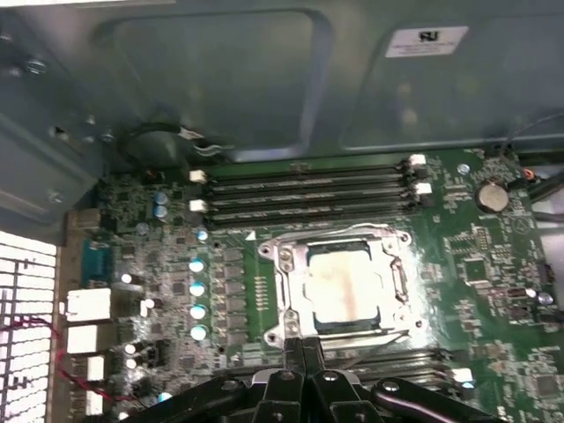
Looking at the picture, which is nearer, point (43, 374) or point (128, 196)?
point (43, 374)

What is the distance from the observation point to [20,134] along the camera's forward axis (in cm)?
13.8

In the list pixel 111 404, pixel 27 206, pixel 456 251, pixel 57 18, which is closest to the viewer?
pixel 57 18

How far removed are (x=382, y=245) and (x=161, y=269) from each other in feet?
0.484

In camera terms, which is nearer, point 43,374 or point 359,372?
point 43,374

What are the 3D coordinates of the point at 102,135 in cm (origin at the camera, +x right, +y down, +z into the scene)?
(-9.9, -4.5, 19.3)

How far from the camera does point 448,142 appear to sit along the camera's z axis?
0.251 meters

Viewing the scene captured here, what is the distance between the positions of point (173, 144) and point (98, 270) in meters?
0.095

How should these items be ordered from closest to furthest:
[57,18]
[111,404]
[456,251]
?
1. [57,18]
2. [111,404]
3. [456,251]

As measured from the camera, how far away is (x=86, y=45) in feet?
0.439

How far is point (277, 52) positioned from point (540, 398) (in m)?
0.257

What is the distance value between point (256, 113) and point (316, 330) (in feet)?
0.451

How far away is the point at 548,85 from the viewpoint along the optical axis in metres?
0.189

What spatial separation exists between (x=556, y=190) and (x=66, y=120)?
0.326 meters

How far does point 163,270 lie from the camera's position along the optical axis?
232 mm

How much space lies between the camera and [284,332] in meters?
0.220

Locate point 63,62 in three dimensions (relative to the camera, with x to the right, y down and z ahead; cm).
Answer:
(-8.9, -6.3, 14.2)

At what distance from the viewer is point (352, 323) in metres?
0.222

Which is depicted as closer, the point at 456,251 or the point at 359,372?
the point at 359,372

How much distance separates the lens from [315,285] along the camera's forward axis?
22.4 centimetres

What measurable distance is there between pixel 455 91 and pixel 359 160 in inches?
3.17

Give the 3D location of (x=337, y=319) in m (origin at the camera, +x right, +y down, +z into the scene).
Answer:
(0.035, 0.065, 0.218)

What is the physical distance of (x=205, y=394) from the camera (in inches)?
3.84
